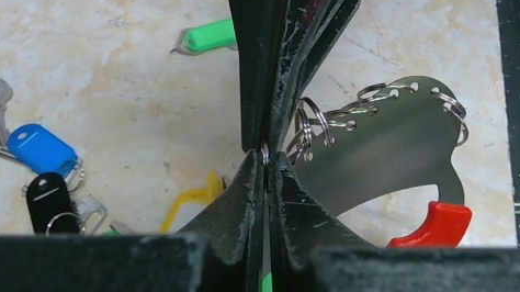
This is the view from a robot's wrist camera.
Is a rightward move in the image the correct choice for getting from the small green key @ 195,41 to the blue key @ 32,143?
[A] no [B] yes
[A]
If you push the blue key @ 32,143 toward the centre of the photo, on which side of it are you, left or right?
[A] left [B] right
[A]
If this picture were rotated 90 degrees counterclockwise, which of the blue key @ 32,143 or the small green key @ 195,41 would be further left?
[A] the blue key [B] the small green key
[B]
